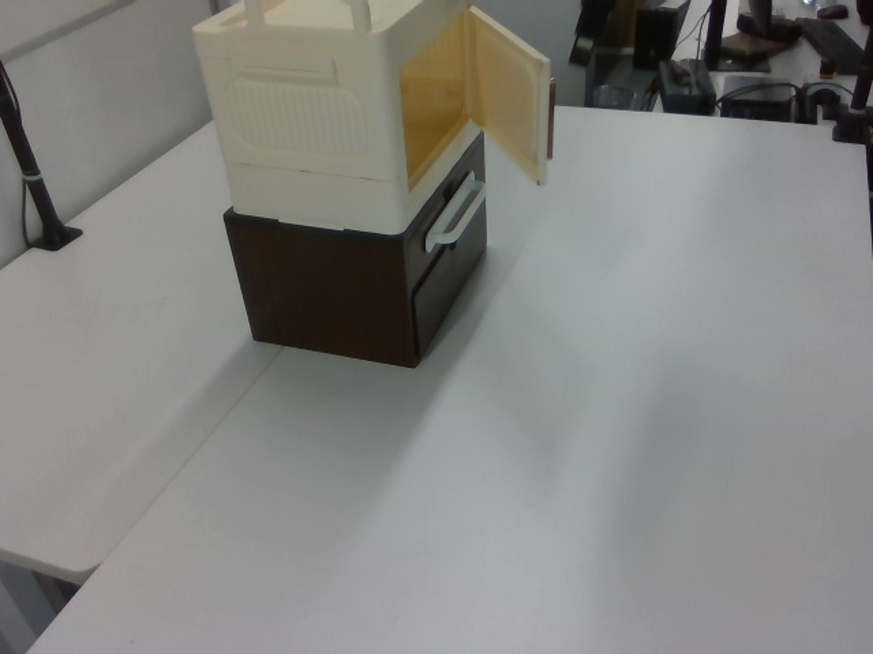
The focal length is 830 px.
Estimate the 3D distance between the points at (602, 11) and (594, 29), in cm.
2.1
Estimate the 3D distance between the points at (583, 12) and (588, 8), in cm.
0.7
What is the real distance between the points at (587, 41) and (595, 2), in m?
0.048
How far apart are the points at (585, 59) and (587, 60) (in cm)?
0.2
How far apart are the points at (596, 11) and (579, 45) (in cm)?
5.1
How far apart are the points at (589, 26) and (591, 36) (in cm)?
1.0
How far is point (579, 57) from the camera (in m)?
0.901
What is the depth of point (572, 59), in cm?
90.9
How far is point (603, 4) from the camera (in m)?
0.837
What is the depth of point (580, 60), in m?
0.901
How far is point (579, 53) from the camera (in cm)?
89.5
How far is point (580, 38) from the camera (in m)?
0.883
